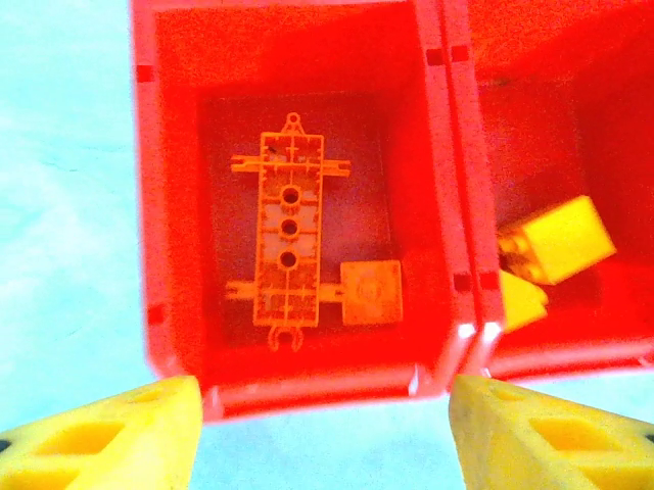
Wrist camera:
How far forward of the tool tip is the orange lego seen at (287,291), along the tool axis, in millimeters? 99 millimeters
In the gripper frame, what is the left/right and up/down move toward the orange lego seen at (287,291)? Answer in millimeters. left: 17 millimeters, then down: 33 millimeters
